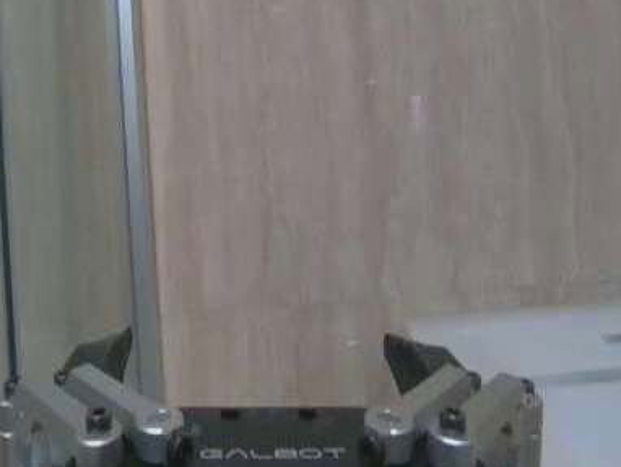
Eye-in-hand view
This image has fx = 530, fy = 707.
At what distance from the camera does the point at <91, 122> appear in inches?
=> 27.7 inches
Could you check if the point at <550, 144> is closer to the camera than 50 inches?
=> yes
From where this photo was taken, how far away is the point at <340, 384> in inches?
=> 34.6 inches
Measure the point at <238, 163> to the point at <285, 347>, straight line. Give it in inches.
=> 9.3 inches
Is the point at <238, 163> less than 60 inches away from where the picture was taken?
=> yes
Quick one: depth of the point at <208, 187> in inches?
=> 33.9 inches
